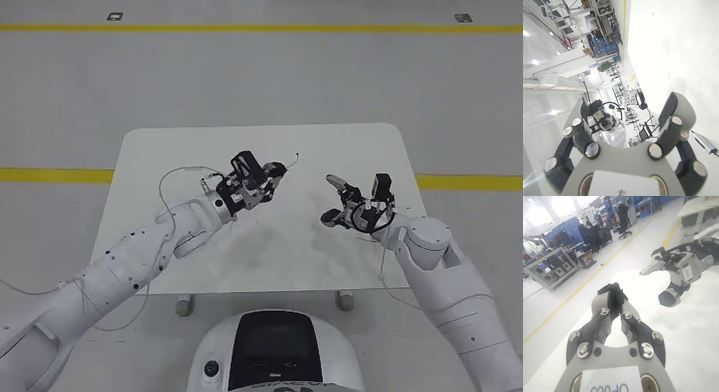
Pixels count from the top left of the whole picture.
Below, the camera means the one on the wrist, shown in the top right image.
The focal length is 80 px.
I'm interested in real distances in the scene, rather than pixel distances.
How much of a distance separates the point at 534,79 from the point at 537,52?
1.682m

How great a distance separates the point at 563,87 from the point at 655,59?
7431 mm

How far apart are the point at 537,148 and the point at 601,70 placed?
5.412m

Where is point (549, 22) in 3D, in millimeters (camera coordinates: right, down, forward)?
(-4705, -4998, 5269)

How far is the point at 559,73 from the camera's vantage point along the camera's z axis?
5435 millimetres

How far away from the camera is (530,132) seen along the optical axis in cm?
418.6

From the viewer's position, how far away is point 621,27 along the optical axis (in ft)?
9.427

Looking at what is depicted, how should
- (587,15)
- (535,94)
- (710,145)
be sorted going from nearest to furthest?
(710,145)
(587,15)
(535,94)

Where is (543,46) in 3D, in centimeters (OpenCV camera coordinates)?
(-506.2, -335.3, 539.0)

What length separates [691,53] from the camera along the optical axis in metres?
0.175

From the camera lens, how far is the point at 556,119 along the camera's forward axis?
5.650m

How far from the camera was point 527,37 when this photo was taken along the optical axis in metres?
4.684

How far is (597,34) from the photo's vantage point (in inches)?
149.20

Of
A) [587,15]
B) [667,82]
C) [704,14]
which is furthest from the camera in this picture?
[587,15]

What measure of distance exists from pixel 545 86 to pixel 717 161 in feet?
25.109

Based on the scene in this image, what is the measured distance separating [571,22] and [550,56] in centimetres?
376.9

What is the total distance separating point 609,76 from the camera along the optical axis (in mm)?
7282

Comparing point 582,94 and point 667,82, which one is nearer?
point 667,82

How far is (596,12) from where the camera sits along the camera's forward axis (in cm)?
298.1

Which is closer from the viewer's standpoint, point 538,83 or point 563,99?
point 538,83

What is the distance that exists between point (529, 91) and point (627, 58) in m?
5.591

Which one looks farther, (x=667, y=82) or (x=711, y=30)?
(x=667, y=82)

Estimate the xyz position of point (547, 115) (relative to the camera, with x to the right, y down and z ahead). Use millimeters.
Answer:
(-4344, 970, 5219)
